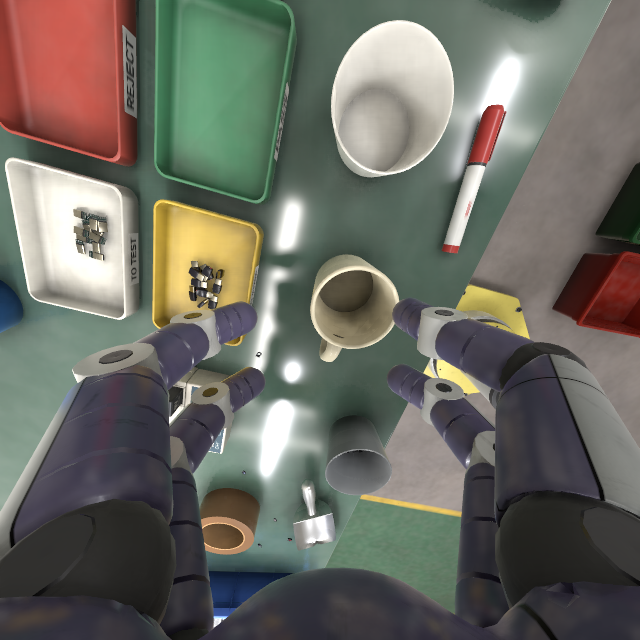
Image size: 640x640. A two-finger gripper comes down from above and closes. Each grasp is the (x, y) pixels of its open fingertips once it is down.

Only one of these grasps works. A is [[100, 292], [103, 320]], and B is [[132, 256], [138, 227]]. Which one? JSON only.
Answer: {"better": "A", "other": "too_narrow"}

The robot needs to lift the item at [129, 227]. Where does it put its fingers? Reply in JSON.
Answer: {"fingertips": [[119, 239], [151, 245]]}

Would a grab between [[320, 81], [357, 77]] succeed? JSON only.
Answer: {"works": false, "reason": "finger_hits_object"}

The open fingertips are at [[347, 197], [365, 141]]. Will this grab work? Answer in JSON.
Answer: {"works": true}

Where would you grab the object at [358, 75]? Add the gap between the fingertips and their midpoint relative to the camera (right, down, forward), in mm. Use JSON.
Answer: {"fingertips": [[395, 97], [421, 18]], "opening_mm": 50, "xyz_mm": [71, -210, 197]}

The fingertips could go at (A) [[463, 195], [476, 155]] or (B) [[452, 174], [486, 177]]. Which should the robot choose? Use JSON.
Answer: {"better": "B", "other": "too_narrow"}

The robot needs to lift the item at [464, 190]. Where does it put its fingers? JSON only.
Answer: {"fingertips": [[449, 183], [483, 188]]}

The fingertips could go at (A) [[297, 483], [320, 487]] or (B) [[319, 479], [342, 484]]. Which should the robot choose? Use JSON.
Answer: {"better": "A", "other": "finger_hits_object"}

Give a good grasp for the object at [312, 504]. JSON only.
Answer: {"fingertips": [[299, 489], [321, 487]]}

